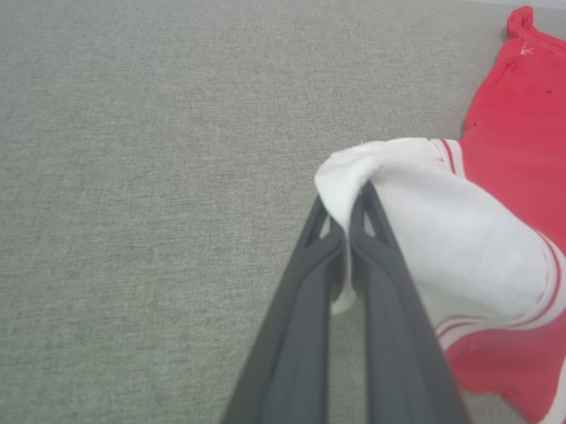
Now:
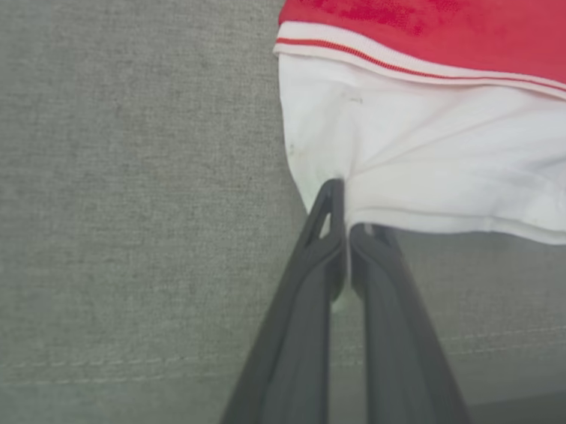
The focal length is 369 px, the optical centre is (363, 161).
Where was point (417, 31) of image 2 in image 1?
hidden
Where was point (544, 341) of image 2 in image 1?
out of view
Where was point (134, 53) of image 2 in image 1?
[80, 399]
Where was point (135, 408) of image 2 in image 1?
out of view
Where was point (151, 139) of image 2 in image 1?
out of view
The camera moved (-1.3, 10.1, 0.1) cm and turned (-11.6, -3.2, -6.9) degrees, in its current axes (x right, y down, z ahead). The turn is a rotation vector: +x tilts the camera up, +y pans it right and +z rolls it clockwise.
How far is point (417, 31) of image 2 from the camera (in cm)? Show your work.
Match in image 1: hidden, so can't triangulate
Depth by eye ≈ 19.2 cm
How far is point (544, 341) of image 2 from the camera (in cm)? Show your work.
Match in image 1: out of view, so can't triangulate
Depth by eye ≈ 16.2 cm
